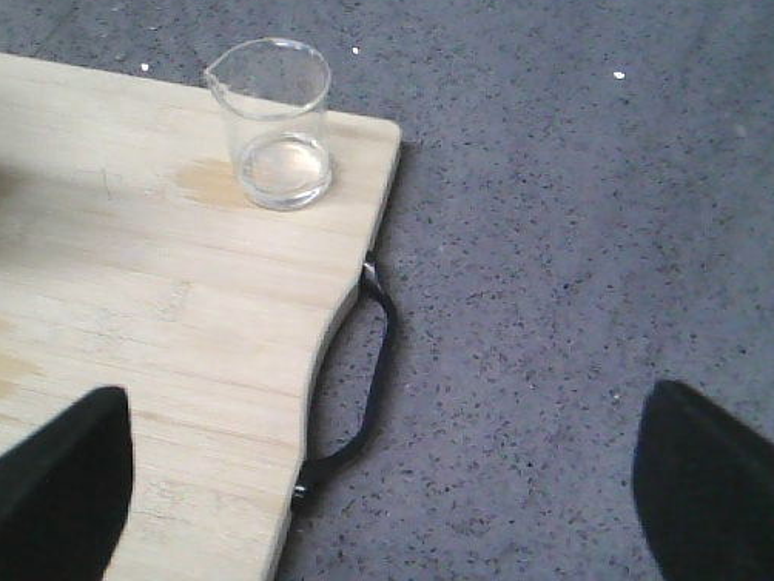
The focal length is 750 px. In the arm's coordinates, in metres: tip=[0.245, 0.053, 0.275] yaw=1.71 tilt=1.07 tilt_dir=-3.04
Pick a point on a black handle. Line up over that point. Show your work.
Black handle: pixel (318, 470)
Going straight down, the gripper lands: below the image
Gap right in the image: about -0.022 m
Gap up in the image: about 0.060 m
Image right, in the arm's axes = (cos(yaw), sin(yaw)) = (cos(1.71), sin(1.71)) = (-0.139, 0.990)
Image up, in the arm's axes = (-sin(yaw), cos(yaw)) = (-0.990, -0.139)
Move = gap right * image right + gap up * image up = -0.022 * (-0.139, 0.990) + 0.060 * (-0.990, -0.139) = (-0.056, -0.030) m
New position = tip + move = (0.245, 0.053) + (-0.056, -0.030) = (0.189, 0.023) m
Length of the move = sqrt((-0.056)^2 + (-0.030)^2) = 0.064 m
Already lined up (within 0.02 m)? 0.064 >= 0.02, so no
